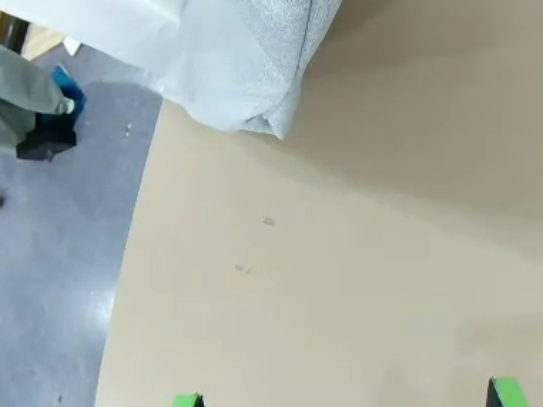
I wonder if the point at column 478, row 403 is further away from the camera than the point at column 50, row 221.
no
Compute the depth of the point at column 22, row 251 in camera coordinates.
roughly 86.0 in
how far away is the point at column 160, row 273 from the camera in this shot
roughly 22.7 in
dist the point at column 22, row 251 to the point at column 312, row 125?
roughly 82.3 in
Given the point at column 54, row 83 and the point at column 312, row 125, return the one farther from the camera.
the point at column 54, row 83
